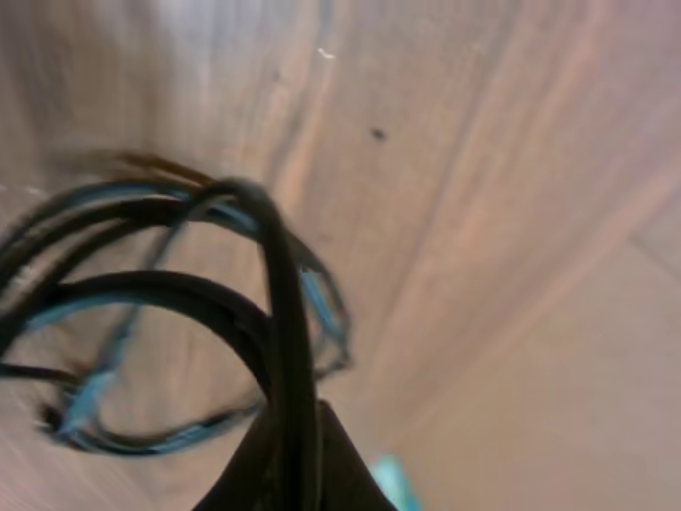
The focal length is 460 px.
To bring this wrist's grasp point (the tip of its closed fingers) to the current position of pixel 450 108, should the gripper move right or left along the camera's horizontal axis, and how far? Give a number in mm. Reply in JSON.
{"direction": "right", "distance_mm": 50}

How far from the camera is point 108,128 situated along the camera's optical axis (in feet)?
0.378

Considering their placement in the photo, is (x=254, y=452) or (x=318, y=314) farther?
(x=318, y=314)

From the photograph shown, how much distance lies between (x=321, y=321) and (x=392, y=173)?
0.113m

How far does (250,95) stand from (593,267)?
0.455 metres

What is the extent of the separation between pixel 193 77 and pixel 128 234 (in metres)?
0.055

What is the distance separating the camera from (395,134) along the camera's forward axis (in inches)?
6.84

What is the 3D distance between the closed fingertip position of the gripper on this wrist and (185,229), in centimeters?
8.5

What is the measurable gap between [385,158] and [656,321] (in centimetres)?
39.4

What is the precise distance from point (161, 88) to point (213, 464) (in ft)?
1.203

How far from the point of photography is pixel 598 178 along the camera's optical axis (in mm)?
306

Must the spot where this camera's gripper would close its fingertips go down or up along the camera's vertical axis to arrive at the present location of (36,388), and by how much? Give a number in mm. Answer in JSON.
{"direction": "down", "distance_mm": 22}

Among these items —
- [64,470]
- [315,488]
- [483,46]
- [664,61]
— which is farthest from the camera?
[64,470]

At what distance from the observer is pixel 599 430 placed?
1.724 ft

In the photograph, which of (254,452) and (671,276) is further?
(671,276)

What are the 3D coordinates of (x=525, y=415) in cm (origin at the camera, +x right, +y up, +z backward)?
(23.7, -20.5, -61.1)

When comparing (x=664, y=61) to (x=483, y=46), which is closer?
(x=483, y=46)

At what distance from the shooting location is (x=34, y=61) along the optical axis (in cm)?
9.5

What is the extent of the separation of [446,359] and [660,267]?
0.705ft

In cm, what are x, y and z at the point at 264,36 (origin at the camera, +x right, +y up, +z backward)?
(-2.0, 5.7, -11.8)

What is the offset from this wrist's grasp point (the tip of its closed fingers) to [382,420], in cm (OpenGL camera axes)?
(6.3, -18.6, -52.5)

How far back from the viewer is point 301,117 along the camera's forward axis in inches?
5.70

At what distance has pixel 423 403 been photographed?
25.68 inches

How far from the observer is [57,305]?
5.23 inches

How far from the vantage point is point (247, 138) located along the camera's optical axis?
0.141 m

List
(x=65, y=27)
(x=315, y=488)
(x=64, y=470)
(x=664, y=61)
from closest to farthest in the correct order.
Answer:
(x=315, y=488) → (x=65, y=27) → (x=664, y=61) → (x=64, y=470)

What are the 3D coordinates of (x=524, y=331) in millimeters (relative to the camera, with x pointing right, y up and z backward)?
(219, -91, -571)
